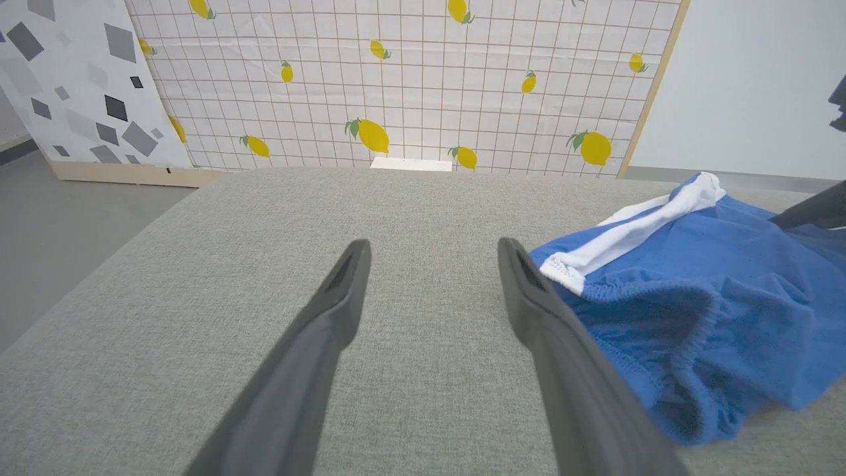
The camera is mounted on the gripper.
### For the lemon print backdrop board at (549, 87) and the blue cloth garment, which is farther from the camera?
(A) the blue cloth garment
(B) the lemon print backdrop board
B

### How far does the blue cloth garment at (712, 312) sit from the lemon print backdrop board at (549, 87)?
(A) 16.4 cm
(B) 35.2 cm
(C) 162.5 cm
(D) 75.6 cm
D

